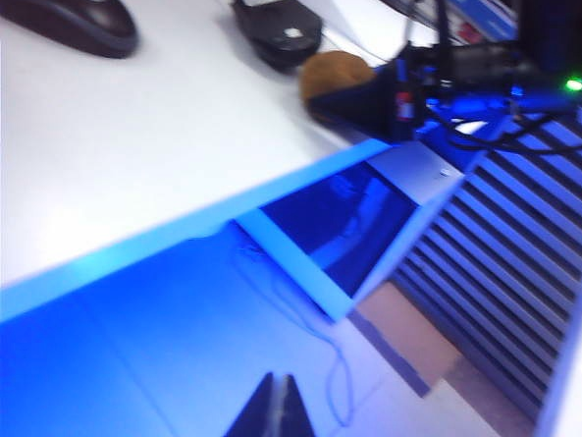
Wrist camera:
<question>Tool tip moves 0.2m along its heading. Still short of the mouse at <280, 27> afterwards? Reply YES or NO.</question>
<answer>YES</answer>
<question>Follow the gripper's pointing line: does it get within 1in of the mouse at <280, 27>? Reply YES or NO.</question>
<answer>NO</answer>
